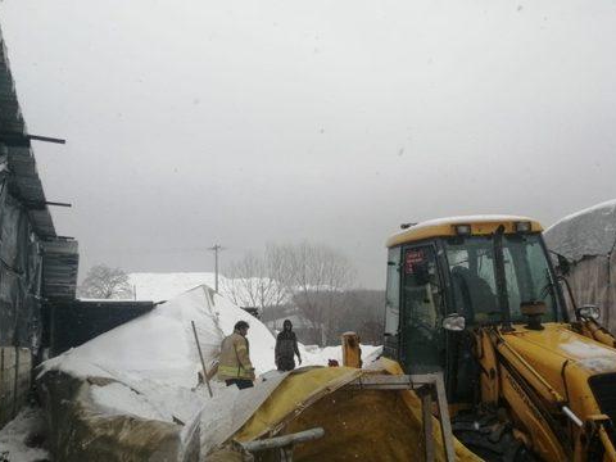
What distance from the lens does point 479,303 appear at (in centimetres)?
546

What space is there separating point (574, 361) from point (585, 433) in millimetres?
559

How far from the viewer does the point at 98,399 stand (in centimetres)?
760

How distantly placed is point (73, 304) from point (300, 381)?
12.5 m

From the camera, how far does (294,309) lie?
54.6 meters

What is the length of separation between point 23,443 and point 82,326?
7100mm

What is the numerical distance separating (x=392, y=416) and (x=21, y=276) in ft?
26.2

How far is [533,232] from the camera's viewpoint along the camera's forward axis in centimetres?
570

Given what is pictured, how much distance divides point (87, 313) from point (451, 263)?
1221cm

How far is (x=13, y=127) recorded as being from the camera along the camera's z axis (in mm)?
8086

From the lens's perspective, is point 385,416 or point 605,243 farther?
point 605,243

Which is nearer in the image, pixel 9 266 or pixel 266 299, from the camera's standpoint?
pixel 9 266

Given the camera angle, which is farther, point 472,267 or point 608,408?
point 472,267

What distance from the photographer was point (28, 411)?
39.3 ft

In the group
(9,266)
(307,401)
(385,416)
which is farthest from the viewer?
(9,266)

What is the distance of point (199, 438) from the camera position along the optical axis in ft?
14.5

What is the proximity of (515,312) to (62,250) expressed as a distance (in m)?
11.9

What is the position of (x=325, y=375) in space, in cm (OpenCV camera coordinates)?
(12, 99, 431)

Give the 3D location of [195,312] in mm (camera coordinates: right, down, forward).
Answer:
(-2868, 2080, 15900)

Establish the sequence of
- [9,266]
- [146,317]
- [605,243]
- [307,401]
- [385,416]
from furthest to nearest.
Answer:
[146,317], [605,243], [9,266], [385,416], [307,401]

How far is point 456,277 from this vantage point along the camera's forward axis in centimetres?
550

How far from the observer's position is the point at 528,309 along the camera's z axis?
204 inches

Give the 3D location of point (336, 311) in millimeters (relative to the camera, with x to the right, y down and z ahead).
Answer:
(2380, 6638, 51817)
